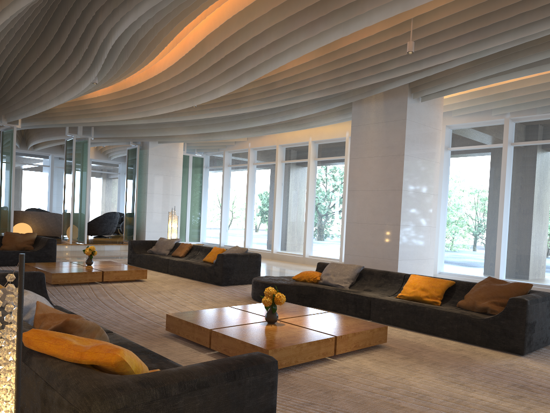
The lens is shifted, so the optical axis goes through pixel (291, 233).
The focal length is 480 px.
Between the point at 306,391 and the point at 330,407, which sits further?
the point at 306,391

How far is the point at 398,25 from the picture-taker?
6.51 meters

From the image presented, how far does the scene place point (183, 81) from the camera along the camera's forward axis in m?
9.04

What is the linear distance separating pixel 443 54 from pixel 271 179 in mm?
8964

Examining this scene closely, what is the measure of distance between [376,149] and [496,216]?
3.11 meters

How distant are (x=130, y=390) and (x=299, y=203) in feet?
40.7

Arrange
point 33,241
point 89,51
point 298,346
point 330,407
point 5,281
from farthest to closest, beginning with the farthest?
point 33,241, point 89,51, point 5,281, point 298,346, point 330,407

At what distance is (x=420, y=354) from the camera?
461 centimetres

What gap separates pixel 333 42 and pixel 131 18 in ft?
10.3

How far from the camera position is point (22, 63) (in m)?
9.71

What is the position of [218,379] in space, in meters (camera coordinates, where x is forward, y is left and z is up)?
(2.06, 0.32, -0.63)

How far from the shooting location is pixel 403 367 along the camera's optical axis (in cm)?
417

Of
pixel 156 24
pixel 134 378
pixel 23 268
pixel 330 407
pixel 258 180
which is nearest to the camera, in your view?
pixel 23 268

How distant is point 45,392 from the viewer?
1982 mm

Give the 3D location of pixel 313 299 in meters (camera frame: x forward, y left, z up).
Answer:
(6.78, -0.32, -0.93)

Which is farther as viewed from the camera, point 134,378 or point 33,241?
point 33,241

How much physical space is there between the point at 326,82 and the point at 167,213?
915cm

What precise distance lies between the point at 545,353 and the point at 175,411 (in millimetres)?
4317

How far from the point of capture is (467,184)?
10371 millimetres

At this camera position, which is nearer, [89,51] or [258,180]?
[89,51]

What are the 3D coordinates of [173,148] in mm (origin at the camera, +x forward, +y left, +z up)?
(15928, 3937, 2868)

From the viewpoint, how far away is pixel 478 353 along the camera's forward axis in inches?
188

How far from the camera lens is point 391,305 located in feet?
19.1
